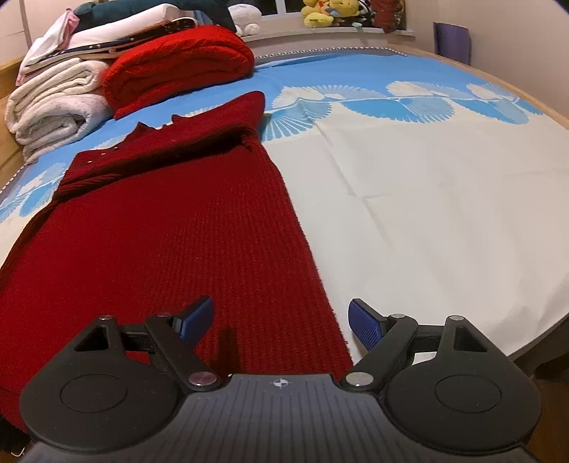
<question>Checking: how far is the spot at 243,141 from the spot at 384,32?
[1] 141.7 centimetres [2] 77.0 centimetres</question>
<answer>[1] 141.7 centimetres</answer>
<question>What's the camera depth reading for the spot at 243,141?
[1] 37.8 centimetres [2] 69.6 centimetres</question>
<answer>[1] 37.8 centimetres</answer>
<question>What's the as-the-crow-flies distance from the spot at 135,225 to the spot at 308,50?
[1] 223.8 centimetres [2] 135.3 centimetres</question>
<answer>[2] 135.3 centimetres</answer>
